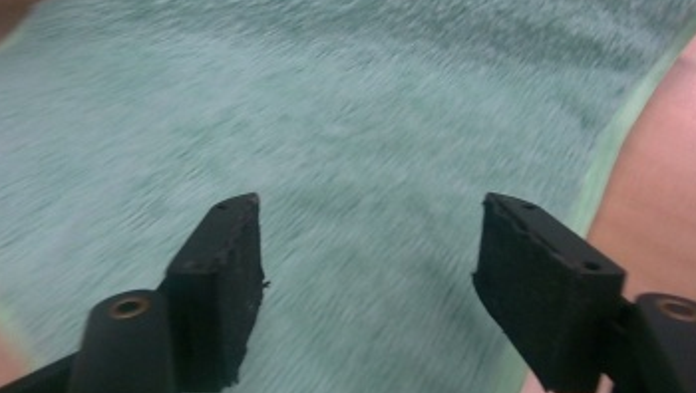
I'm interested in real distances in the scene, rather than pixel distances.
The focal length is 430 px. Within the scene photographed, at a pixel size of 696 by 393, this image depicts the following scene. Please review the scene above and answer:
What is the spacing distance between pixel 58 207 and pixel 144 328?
113mm

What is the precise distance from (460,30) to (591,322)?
0.483 feet

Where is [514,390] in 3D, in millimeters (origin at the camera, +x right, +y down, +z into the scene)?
(40, 47, 104)

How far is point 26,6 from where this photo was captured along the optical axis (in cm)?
22.1

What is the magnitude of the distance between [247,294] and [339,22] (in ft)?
0.480

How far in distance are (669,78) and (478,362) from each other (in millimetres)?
141

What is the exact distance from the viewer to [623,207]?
0.137 metres

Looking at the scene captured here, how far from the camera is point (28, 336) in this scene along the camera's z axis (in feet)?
0.392

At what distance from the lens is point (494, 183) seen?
13.1cm

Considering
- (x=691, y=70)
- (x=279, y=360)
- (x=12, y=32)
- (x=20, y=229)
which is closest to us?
(x=279, y=360)

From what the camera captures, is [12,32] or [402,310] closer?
[402,310]

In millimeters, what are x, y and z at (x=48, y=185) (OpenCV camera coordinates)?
(-108, -4, 151)

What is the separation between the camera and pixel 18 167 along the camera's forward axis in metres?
0.156

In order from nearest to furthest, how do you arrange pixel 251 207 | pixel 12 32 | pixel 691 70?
pixel 251 207
pixel 691 70
pixel 12 32

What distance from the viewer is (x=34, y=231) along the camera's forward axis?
14.0cm

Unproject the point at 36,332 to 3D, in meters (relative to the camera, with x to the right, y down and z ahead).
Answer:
(-0.090, 0.039, 0.120)

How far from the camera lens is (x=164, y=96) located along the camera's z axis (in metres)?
0.175

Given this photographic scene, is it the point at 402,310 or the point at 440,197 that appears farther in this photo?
the point at 440,197

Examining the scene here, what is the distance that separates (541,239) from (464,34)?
13.1 cm

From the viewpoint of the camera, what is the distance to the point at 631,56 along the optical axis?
6.87 inches

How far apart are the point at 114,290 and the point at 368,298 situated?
0.258ft

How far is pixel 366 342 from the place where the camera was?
0.116 metres
